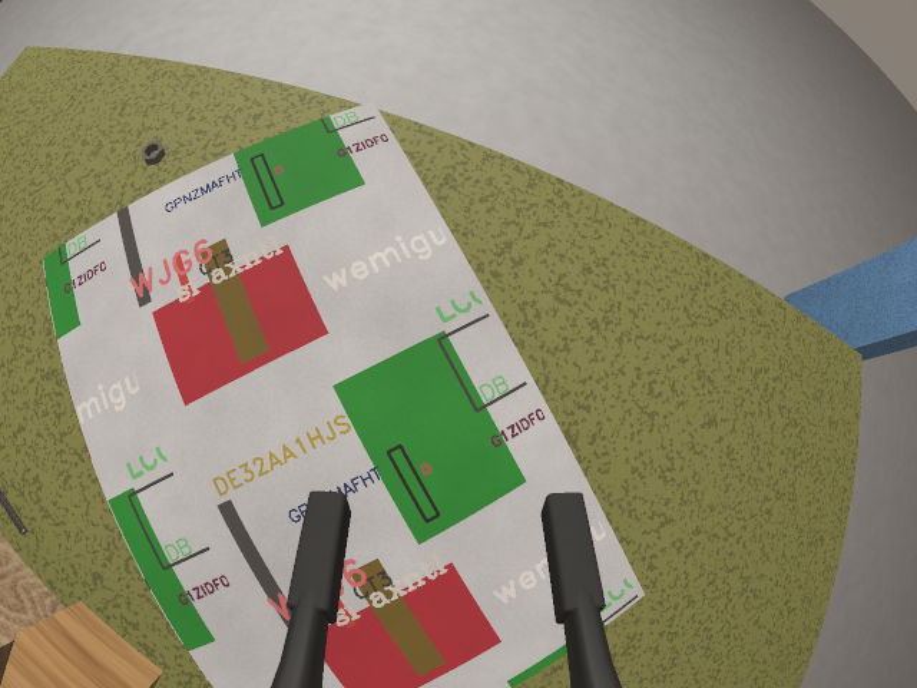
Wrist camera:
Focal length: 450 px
What forward distance along the gripper's pointing direction separates the fingertips from the nut at pixel column 151, row 149 (m)?
approx. 0.113 m
How long is a straight line from the fingertips to the surface at column 356, row 472 (m)?
approx. 0.027 m
How far are you from the bolt at pixel column 12, row 513? Measure from the fingertips. (Unit: m)
approx. 0.175 m
